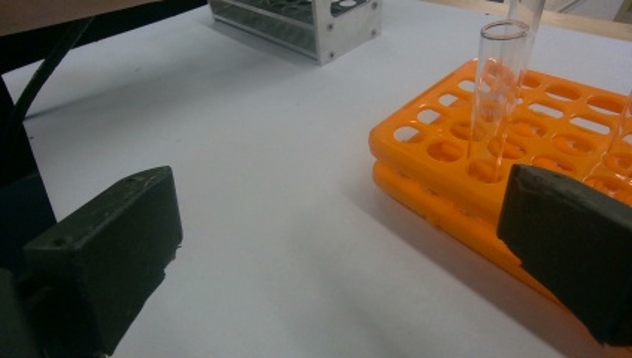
Q: Between the spot at pixel (558, 334) and the spot at pixel (307, 75), which is nearer the lens?
A: the spot at pixel (558, 334)
Q: The spot at pixel (556, 239) — depth?
A: 2.8 inches
Q: Report the depth value at the spot at pixel (54, 121).
A: 13.1 inches
Q: Report the depth value at the spot at pixel (288, 328).
A: 6.4 inches
Q: Give the depth of the spot at pixel (194, 330) relative to the camera.
A: 6.5 inches
Q: what is distance of the spot at pixel (473, 67) to the camera
A: 8.9 inches
Q: Give the 3D distance separating the spot at pixel (556, 239) and the spot at pixel (307, 75).
A: 12.0 inches
